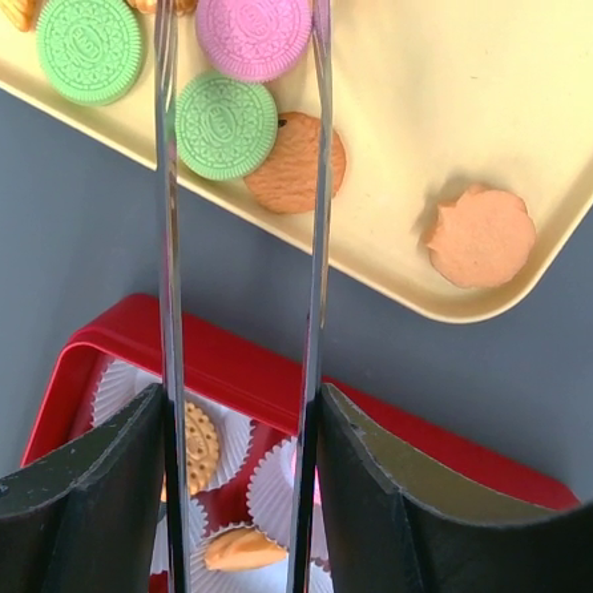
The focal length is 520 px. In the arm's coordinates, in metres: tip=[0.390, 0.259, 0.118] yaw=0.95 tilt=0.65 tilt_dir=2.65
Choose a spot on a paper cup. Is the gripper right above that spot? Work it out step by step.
Paper cup: at (270, 488)
Spot straight below the gripper: (263, 319)
Error right in the image ~ 0.007 m
Error up in the image ~ -0.076 m
Image right, in the arm's axes = (cos(yaw), sin(yaw)) = (cos(0.95), sin(0.95)) = (0.582, 0.813)
Image up, in the arm's axes = (-sin(yaw), cos(yaw)) = (-0.813, 0.582)
Move = error right * image right + error up * image up = 0.007 * (0.582, 0.813) + (-0.076) * (-0.813, 0.582) = (0.066, -0.039) m
Target = tip + move = (0.390, 0.259) + (0.066, -0.039) = (0.456, 0.220) m
Length of the move = sqrt(0.066**2 + (-0.039)**2) = 0.077 m
Lined up (within 0.02 m)? 0.077 >= 0.02, so no
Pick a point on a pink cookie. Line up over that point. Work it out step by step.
Pink cookie: at (251, 40)
Spot straight below the gripper: (263, 319)
Error right in the image ~ -0.005 m
Error up in the image ~ 0.115 m
Image right, in the arm's axes = (cos(yaw), sin(yaw)) = (cos(0.95), sin(0.95)) = (0.582, 0.813)
Image up, in the arm's axes = (-sin(yaw), cos(yaw)) = (-0.813, 0.582)
Move = error right * image right + error up * image up = -0.005 * (0.582, 0.813) + 0.115 * (-0.813, 0.582) = (-0.096, 0.063) m
Target = tip + move = (0.390, 0.259) + (-0.096, 0.063) = (0.294, 0.322) m
Length of the move = sqrt((-0.096)**2 + 0.063**2) = 0.115 m
Lined up already (within 0.02 m)? 0.115 >= 0.02, so no
